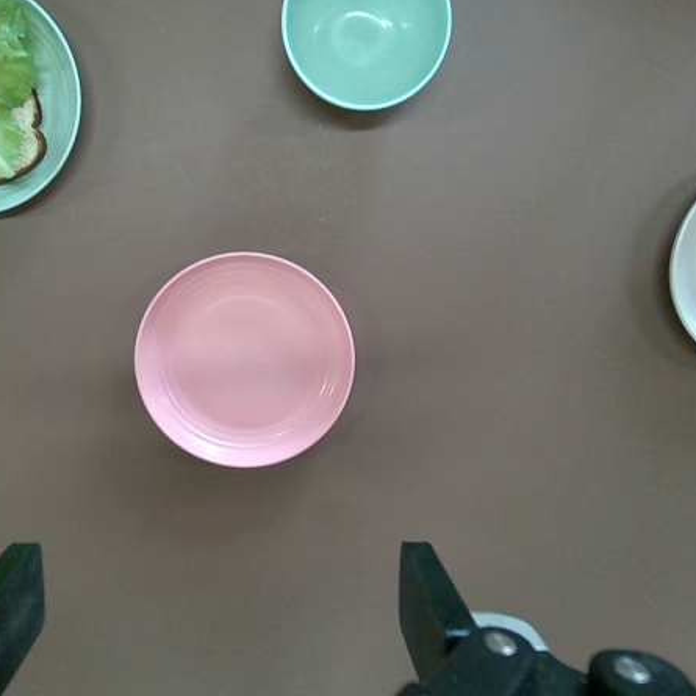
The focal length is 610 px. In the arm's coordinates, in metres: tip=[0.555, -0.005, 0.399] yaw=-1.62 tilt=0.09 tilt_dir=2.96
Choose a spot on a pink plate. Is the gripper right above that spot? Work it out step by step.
Pink plate: pixel (244, 348)
Going straight down, the gripper lands at: (255, 318)
Error right in the picture ≈ -0.010 m
Error up in the picture ≈ -0.028 m
Picture right, in the arm's axes = (cos(yaw), sin(yaw)) = (cos(-1.62), sin(-1.62)) = (-0.049, -0.999)
Picture up, in the arm's axes = (-sin(yaw), cos(yaw)) = (0.999, -0.049)
Move = error right * picture right + error up * picture up = -0.010 * (-0.049, -0.999) + (-0.028) * (0.999, -0.049) = (-0.027, 0.011) m
Goal = tip + move = (0.555, -0.005) + (-0.027, 0.011) = (0.528, 0.006) m
Length of the move = sqrt((-0.027)^2 + 0.011^2) = 0.029 m
Lined up (within 0.02 m)? 0.029 >= 0.02, so no
